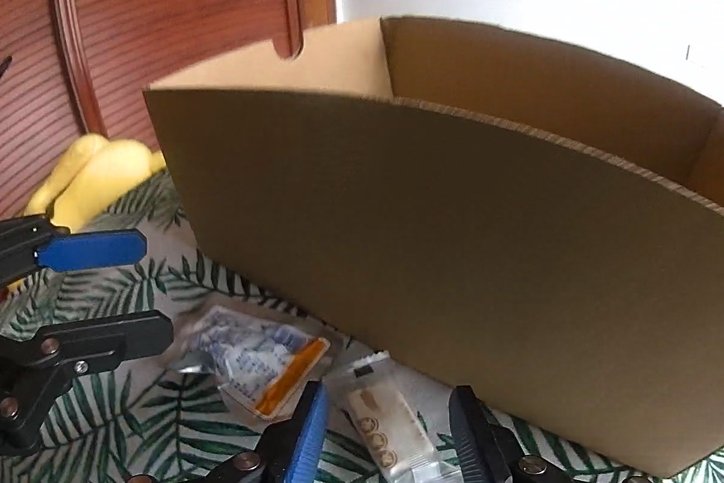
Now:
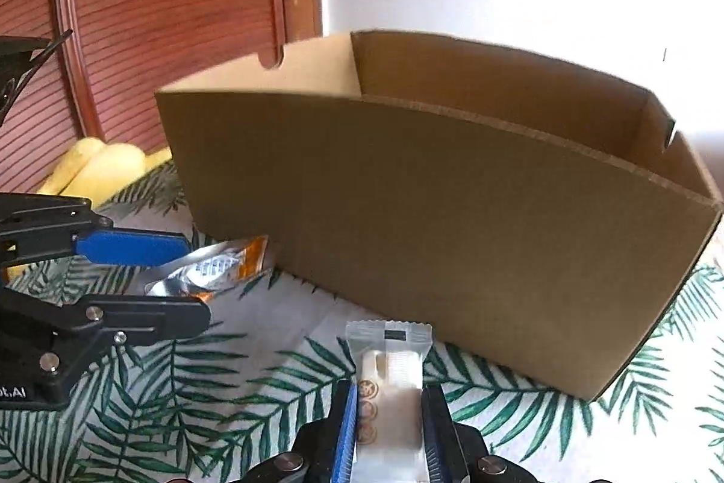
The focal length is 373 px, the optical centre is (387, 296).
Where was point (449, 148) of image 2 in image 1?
[583, 206]
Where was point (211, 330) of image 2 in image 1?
[218, 391]
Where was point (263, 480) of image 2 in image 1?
on the gripper
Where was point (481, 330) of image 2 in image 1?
[562, 411]
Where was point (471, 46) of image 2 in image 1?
[522, 40]
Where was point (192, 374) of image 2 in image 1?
[202, 452]
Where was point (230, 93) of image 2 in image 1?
[235, 92]
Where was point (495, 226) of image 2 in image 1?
[620, 312]
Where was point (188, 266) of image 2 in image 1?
moved
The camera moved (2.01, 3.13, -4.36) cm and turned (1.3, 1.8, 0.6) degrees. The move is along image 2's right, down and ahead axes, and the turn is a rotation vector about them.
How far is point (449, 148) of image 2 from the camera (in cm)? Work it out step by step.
In image 1: (583, 206)
Lens distortion: too large to triangulate
Depth by eye ~ 11.9 cm
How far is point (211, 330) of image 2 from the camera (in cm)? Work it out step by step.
In image 1: (218, 391)
Lens distortion: too large to triangulate
Depth by eye ~ 20.3 cm
